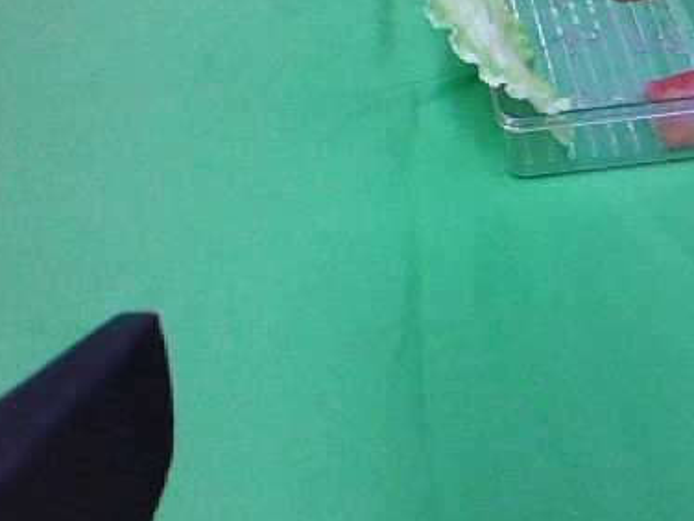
In this image, how far are the gripper's fingertips from the green lettuce leaf near (478, 30)? Roughly is fine. Write numbers in words. -> Thirty-two centimetres.
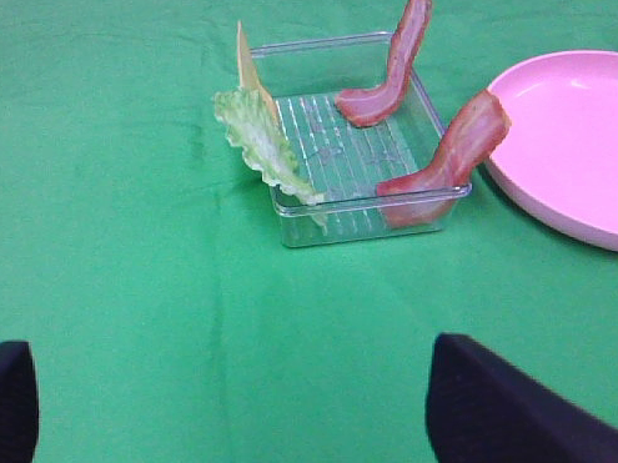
In this image, how far are the gripper's fingertips from the tray near (357, 215)? Roughly is fine. Write numbers in words. -> Thirty-two centimetres.
